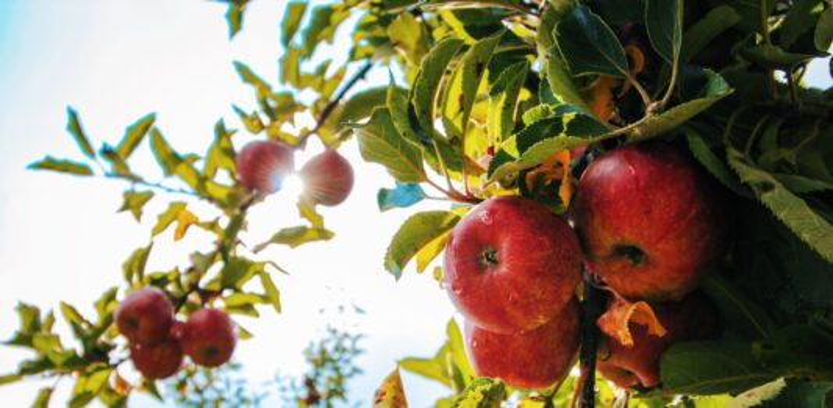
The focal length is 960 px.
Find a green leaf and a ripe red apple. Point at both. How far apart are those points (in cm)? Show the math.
Green leaf: at (466, 85), depth ≈ 49.0 cm
Ripe red apple: at (649, 221), depth ≈ 45.3 cm
Gap across the image ≈ 10.9 cm
Depth gap = 49.0 - 45.3 = 3.7 cm
Total distance = sqrt(gap across the image^2 + depth gap^2) = sqrt(10.9^2 + 3.7^2) = 11.5 cm
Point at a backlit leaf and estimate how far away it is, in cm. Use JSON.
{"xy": [416, 238], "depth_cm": 50.1}
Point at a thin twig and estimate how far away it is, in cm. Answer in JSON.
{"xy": [335, 103], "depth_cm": 102.7}
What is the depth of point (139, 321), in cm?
96.2
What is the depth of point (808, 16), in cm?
46.7
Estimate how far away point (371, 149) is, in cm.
51.6
